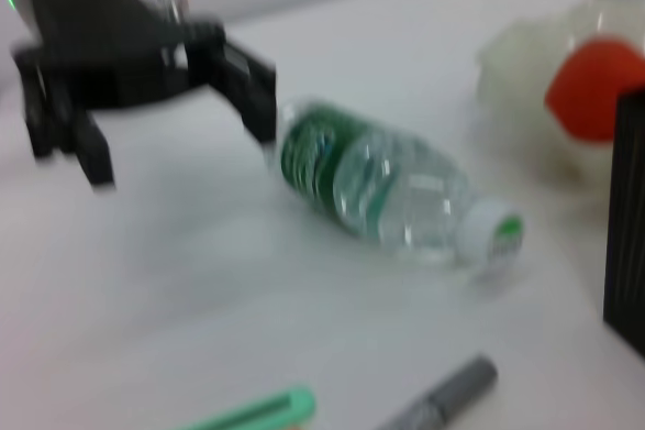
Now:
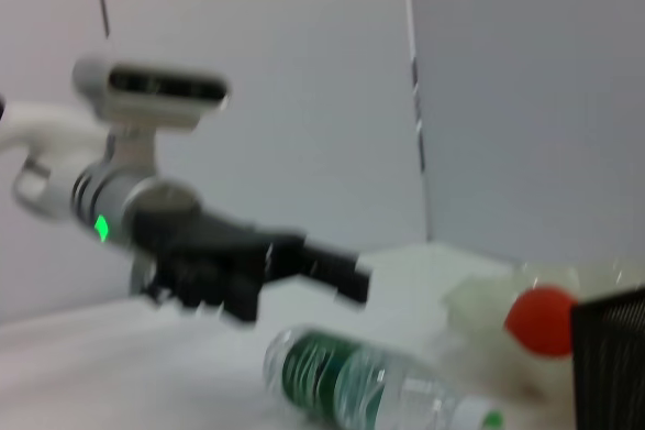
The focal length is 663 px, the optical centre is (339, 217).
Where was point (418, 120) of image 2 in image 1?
out of view
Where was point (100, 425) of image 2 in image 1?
[102, 207]
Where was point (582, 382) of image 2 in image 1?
[623, 198]
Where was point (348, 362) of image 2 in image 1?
[347, 153]
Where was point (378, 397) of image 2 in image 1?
[382, 194]
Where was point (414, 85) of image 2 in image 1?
out of view
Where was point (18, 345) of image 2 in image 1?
hidden
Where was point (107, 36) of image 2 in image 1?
out of view
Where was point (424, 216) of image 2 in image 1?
out of view
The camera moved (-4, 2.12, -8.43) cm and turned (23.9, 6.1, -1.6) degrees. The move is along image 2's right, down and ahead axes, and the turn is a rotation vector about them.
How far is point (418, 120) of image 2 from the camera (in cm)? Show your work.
In image 1: out of view, so can't triangulate
Depth ≈ 98.2 cm
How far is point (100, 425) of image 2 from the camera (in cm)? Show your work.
In image 1: (102, 207)
Lens distortion: small
Corrected for the turn = (102, 207) rotated by (-23.9, -6.1, 1.6) degrees = (-11, 497)
Disparity in x = -11 - 100 = -111 px
Pixels from centre = -11 - 339 = -350 px
Depth = (focal length * move right - pixels from centre * move ahead) / disparity = (663 * (-4) - (-350) * (-8.43)) / (-111) = (-2652 - 2950.5) / (-111) = -5602.5 / (-111) = 50.5 cm
